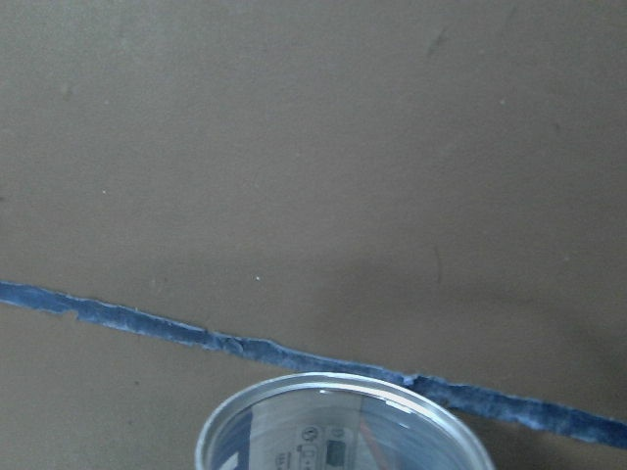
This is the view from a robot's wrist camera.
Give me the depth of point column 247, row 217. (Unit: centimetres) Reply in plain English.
From the viewpoint of this photo, point column 247, row 217 is 15.2 cm away.
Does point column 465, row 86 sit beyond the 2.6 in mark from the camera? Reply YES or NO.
YES
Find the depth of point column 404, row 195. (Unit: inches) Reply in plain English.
Looking through the camera, point column 404, row 195 is about 5.5 in away.
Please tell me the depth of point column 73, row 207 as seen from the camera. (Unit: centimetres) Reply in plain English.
From where the picture was taken, point column 73, row 207 is about 16.6 cm away.
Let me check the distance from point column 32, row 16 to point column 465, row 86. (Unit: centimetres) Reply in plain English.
Point column 32, row 16 and point column 465, row 86 sit about 14.7 cm from each other.
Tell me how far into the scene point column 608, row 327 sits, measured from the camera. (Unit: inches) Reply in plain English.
The estimated depth of point column 608, row 327 from the camera is 5.2 in.
